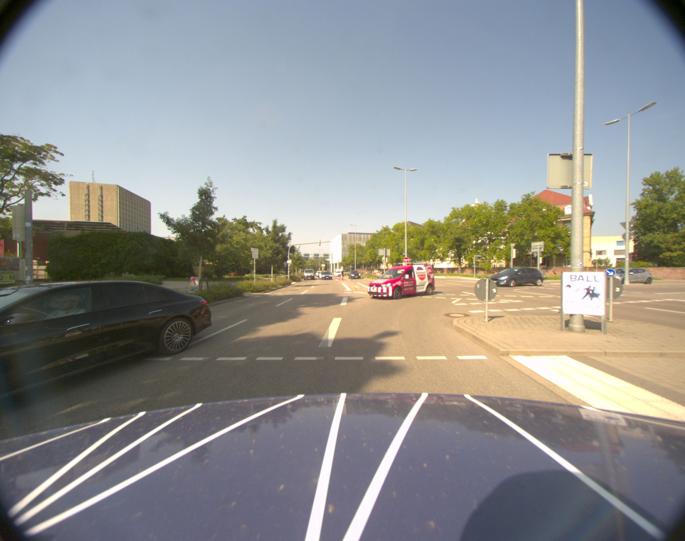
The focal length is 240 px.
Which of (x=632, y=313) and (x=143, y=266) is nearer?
(x=632, y=313)

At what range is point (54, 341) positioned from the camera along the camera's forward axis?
3.07 metres

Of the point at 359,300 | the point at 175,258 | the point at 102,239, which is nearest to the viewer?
the point at 359,300

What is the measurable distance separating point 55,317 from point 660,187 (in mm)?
84400

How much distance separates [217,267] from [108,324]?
1071 inches

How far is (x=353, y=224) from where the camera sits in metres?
56.9

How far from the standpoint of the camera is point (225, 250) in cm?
2824

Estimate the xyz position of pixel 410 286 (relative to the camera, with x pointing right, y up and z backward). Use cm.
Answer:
(350, -69, -1270)

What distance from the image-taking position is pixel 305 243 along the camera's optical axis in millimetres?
33172

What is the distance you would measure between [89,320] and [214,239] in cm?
933

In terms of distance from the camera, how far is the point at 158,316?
4.30 meters

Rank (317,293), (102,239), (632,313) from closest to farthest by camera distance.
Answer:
(632,313)
(317,293)
(102,239)

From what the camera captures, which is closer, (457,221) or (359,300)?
(359,300)

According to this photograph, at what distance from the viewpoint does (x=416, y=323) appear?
288 inches

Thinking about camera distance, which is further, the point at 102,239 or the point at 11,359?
the point at 102,239

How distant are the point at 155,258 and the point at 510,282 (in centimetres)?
3795

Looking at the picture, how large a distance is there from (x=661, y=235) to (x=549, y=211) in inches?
948

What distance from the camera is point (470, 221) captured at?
58.7m

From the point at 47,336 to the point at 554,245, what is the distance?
69.3m

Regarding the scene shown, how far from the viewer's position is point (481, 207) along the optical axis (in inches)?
2363

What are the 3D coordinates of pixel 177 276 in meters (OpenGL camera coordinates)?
(-23.96, -0.50, -34.75)

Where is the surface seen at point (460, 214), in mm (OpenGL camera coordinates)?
(30401, 15271, -62762)

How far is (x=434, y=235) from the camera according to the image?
224 ft
